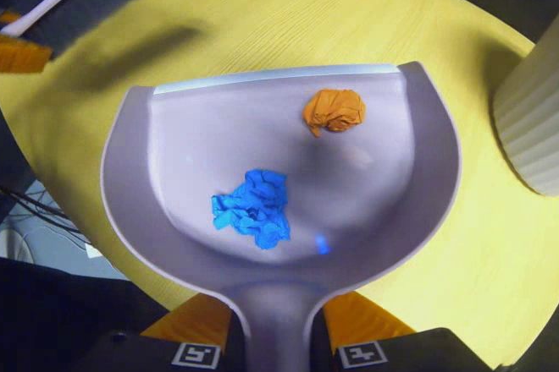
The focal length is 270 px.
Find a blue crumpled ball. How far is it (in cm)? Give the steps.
Position in the image: (253, 207)
Edge pixels: (212, 212), (284, 207)
Span in pixels = sqrt((284 - 212)^2 + (212 - 207)^2) = 72 px
Real span ≈ 4.3 cm
Depth = focal length * real span / span in pixels = 270 * 4.3 / 72 = 16.1 cm
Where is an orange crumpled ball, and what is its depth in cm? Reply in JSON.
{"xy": [334, 109], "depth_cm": 15.7}
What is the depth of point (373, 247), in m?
0.13
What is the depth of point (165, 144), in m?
0.17
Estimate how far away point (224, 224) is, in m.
0.15
